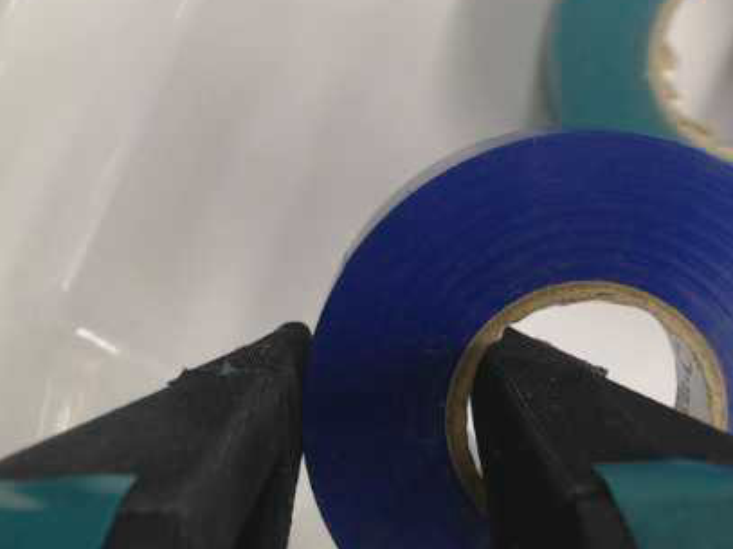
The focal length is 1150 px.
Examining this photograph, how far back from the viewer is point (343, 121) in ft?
0.742

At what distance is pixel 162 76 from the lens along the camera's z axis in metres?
0.225

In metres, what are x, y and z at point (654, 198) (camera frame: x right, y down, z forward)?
(0.034, -0.009, 0.135)

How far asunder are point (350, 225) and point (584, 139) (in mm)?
98

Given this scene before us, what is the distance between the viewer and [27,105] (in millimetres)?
198

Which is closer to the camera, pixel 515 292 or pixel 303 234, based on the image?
pixel 515 292

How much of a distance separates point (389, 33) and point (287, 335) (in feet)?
0.301

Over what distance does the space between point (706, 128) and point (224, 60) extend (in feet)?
0.305

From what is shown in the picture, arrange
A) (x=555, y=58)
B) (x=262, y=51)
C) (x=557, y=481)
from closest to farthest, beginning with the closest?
1. (x=557, y=481)
2. (x=555, y=58)
3. (x=262, y=51)

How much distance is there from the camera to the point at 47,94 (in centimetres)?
20.2

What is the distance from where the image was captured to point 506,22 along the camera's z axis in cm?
22.4

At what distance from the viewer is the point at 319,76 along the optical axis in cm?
22.5

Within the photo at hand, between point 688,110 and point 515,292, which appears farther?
point 688,110

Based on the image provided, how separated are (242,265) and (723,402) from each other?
0.116 meters

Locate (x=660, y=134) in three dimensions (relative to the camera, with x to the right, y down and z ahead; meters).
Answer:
(0.052, -0.025, 0.205)

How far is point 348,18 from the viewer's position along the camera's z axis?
8.82 inches

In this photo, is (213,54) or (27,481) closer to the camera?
(27,481)

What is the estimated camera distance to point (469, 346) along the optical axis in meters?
0.138

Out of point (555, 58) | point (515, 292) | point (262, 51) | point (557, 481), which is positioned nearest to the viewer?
point (557, 481)

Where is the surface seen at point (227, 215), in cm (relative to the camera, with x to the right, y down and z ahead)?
(-2.8, -1.2, 22.9)

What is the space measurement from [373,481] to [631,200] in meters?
0.046

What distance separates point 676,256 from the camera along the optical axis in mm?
136

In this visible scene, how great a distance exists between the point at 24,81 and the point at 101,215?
0.040 metres
